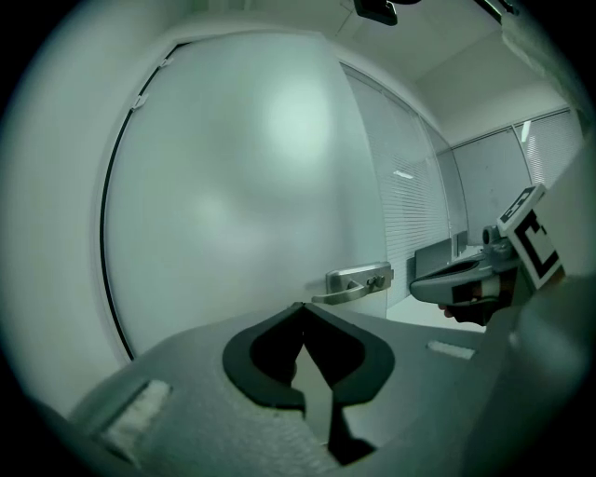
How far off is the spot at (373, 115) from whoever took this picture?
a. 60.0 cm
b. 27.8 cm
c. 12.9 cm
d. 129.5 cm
a

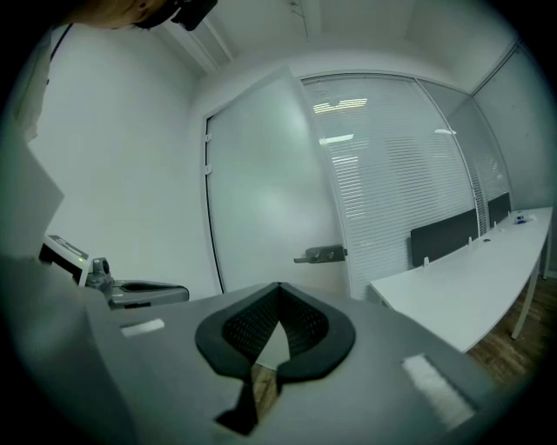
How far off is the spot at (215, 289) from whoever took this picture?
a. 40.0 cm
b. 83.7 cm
b

